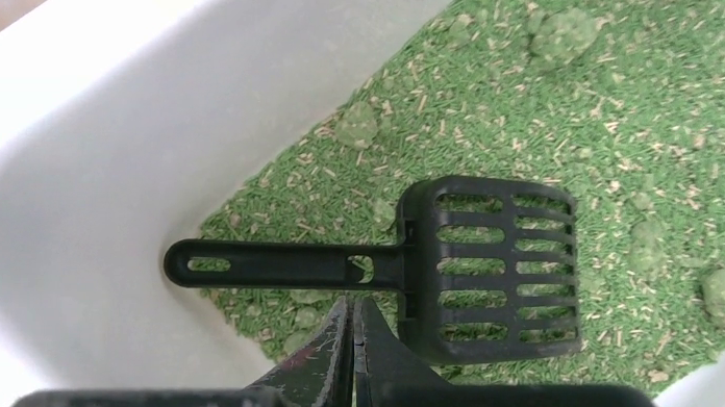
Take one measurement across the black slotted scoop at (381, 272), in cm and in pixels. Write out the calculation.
Physical size ≈ 20.4 cm
Edges: (172, 281), (575, 265)
Size in pixels = √((575 − 172)² + (281 − 265)²) = 403 px
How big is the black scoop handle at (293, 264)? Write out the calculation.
Physical size ≈ 11.3 cm
Edges: (164, 262), (402, 267)
Size in pixels = √((402 − 164)² + (267 − 262)²) = 238 px
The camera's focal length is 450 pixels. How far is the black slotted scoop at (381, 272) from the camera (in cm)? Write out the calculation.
Distance = focal length × physical size / size in pixels = 450 × 20.4 / 403 = 22.8 cm
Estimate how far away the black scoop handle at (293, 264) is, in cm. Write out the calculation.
Distance = focal length × physical size / size in pixels = 450 × 11.3 / 238 = 21.4 cm
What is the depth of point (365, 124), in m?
0.246
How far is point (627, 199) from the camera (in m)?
0.268
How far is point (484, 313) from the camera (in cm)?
21.7
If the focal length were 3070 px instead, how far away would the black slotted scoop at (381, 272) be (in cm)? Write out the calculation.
Distance = focal length × physical size / size in pixels = 3070 × 20.4 / 403 = 155.4 cm
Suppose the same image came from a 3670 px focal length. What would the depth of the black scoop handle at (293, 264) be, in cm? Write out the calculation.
Distance = focal length × physical size / size in pixels = 3670 × 11.3 / 238 = 174.2 cm
